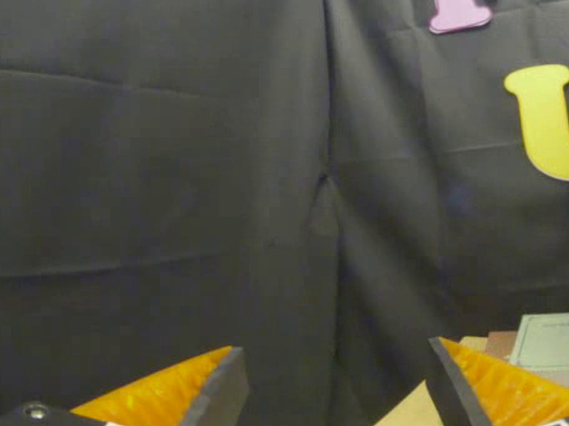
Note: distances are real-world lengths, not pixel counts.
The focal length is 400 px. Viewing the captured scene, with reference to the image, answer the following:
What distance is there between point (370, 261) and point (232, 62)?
730 mm

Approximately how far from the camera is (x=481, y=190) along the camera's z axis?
2.791 ft

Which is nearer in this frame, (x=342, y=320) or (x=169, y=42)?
(x=169, y=42)

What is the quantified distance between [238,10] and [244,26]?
2.41 inches

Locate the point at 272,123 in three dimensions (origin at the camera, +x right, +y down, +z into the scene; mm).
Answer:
(-38, -287, 1095)

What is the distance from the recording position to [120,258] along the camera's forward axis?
0.866 meters

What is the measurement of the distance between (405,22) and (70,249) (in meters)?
1.030

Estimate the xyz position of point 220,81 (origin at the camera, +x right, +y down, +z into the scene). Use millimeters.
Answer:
(-184, -401, 1016)

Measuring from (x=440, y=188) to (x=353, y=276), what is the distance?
356 mm

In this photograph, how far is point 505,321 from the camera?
34.33 inches

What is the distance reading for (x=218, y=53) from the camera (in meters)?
1.006

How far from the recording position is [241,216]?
1.093m

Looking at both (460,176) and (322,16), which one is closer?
(460,176)

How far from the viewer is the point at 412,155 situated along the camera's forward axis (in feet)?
3.077

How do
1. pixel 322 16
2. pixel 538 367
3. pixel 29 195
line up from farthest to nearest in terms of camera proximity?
pixel 322 16 → pixel 29 195 → pixel 538 367

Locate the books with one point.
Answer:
(562, 346)

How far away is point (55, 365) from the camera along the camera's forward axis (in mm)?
740

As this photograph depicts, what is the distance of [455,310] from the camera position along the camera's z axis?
93.4cm
